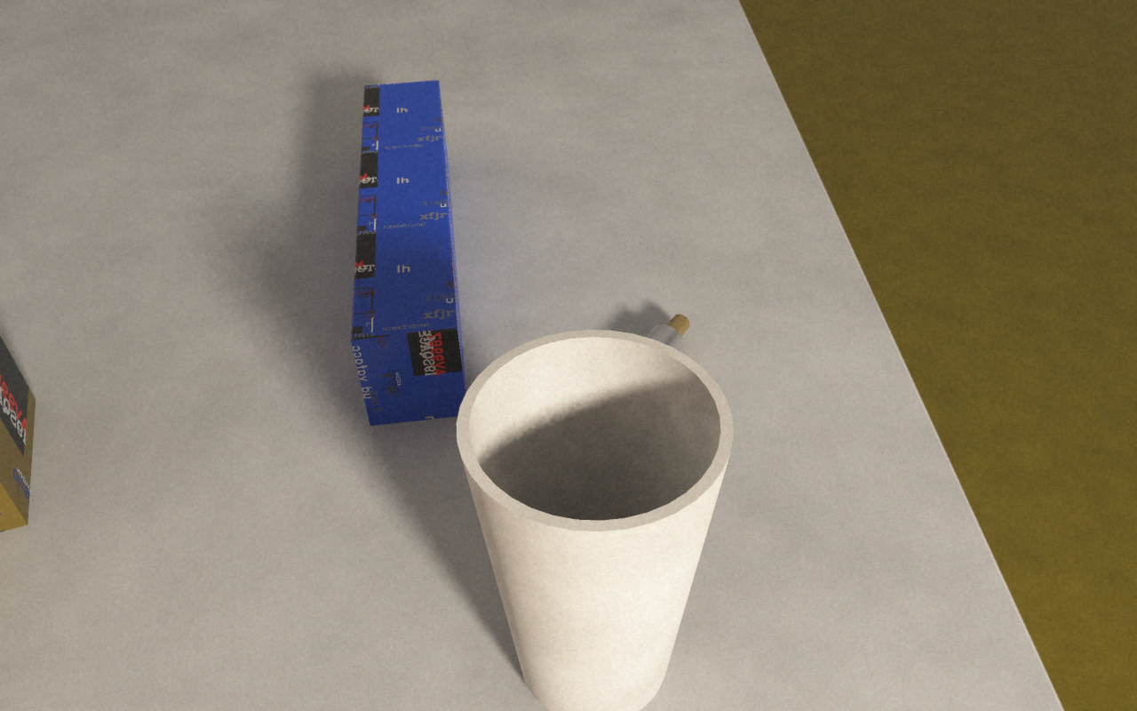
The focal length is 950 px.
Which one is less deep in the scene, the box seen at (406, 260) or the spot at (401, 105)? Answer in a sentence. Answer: Of the box seen at (406, 260) and the spot at (401, 105), nearest the camera position is the box seen at (406, 260).
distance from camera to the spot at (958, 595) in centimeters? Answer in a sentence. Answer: From the lens, the spot at (958, 595) is about 31.3 cm away.
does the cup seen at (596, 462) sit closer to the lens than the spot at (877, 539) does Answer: Yes.
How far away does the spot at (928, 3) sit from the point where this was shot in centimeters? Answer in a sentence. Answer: From the lens, the spot at (928, 3) is about 272.0 cm away.
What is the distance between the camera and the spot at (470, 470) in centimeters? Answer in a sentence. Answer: The z-distance from the camera to the spot at (470, 470) is 21.7 cm.
